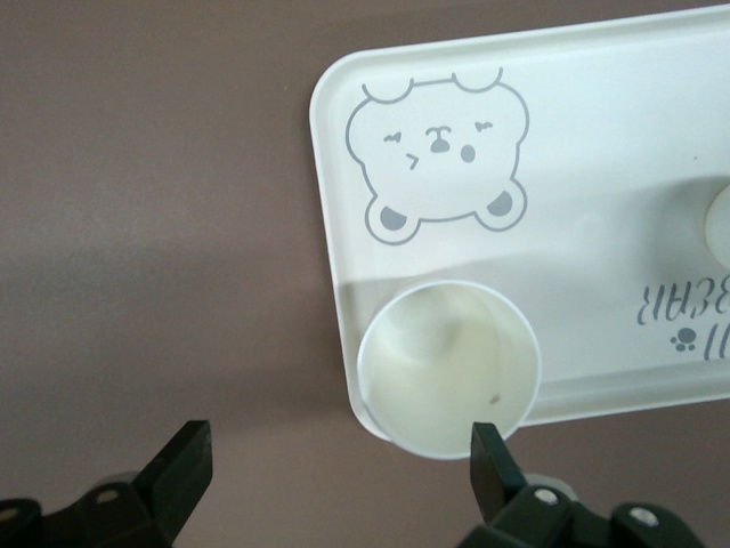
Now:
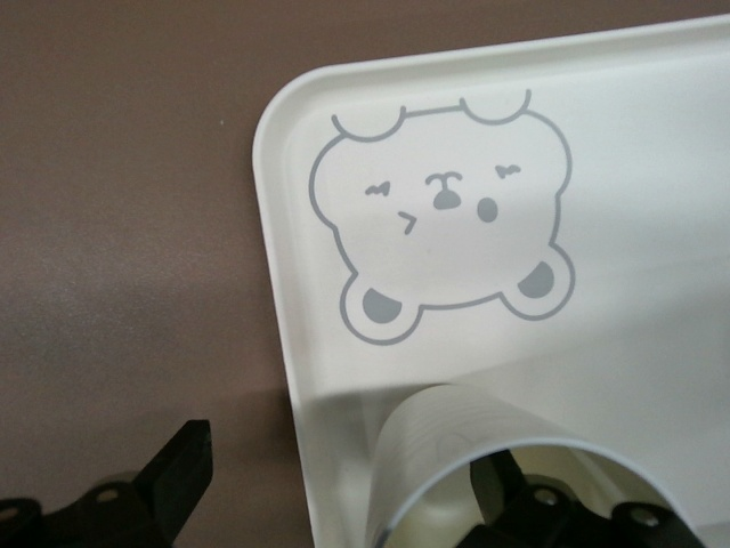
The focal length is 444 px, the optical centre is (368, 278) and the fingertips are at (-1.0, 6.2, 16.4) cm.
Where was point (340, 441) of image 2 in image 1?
[363, 310]
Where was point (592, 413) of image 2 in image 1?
[533, 297]
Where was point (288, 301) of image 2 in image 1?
[331, 215]
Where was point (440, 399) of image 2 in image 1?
[430, 282]
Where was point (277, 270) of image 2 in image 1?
[324, 191]
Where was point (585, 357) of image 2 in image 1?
[531, 258]
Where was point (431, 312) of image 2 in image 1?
[427, 223]
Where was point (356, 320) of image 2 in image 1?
[375, 227]
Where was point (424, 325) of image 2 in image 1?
[422, 232]
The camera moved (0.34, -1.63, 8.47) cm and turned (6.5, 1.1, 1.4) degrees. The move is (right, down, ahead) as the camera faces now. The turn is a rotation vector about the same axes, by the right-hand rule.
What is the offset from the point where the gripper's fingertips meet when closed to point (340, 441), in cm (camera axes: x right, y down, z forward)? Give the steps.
Match in image 1: (363, 310)
Lens distortion: small
Corrected for the turn = (363, 310) rotated by (-6.5, -1.1, -1.4) degrees = (356, 362)
Parallax in y = 362 − 441 = -79 px
Pixels from centre = 362 − 278 = 84 px
Depth = (focal length × move down − pixels from centre × move ahead) ÷ parallax = (444 × (-1.63) − 84 × 8.47) ÷ (-79) = (-723.72 − 711.48) ÷ (-79) = -1435.2 ÷ (-79) = 18.2 cm
Right of the camera = (x − centre x) × depth ÷ focal length = (340 − 368) × 18.2 ÷ 444 = -1.1 cm
Down from the camera = (y − centre y) × depth ÷ focal length = (441 − 278) × 18.2 ÷ 444 = 6.7 cm
Offset = (right, down, depth) − fingertips = (-1.1, 6.7, 18.2) − (-1.0, 6.2, 16.4) = (-0.1, 0.5, 1.8) cm
Between the fingers? no
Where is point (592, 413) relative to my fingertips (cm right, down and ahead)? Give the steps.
Match in image 1: (533, 297)
Lens distortion: small
Corrected for the turn = (533, 297) rotated by (-6.5, -1.1, -1.4) degrees = (526, 344)
Parallax in y = 344 − 413 = -69 px
Pixels from centre = 344 − 278 = 66 px
Depth = (focal length × move down − pixels from centre × move ahead) ÷ parallax = (444 × (-1.63) − 66 × 8.47) ÷ (-69) = (-723.72 − 559.02) ÷ (-69) = -1282.74 ÷ (-69) = 18.6 cm
Right of the camera = (x − centre x) × depth ÷ focal length = (592 − 368) × 18.6 ÷ 444 = 9.4 cm
Down from the camera = (y − centre y) × depth ÷ focal length = (413 − 278) × 18.6 ÷ 444 = 5.7 cm
Offset = (right, down, depth) − fingertips = (9.4, 5.7, 18.6) − (-1.0, 6.2, 16.4) = (10.4, -0.5, 2.2) cm
Between the fingers? no
